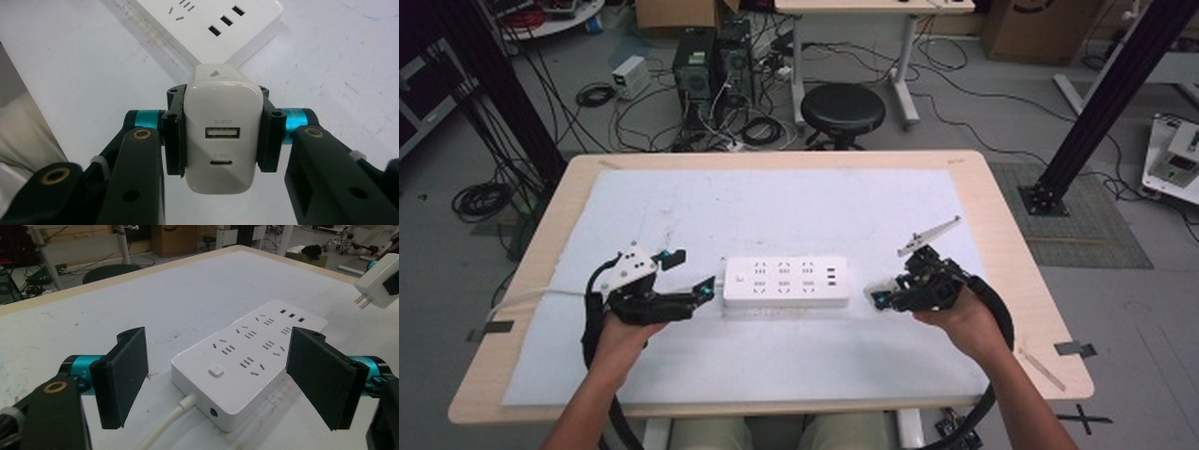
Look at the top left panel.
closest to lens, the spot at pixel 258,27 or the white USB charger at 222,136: white USB charger at 222,136
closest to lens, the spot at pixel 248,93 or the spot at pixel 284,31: spot at pixel 248,93
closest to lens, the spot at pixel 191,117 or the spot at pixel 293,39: spot at pixel 191,117
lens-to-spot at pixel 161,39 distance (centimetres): 22.0
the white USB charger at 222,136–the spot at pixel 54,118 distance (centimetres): 20.4
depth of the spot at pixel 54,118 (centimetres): 21.5
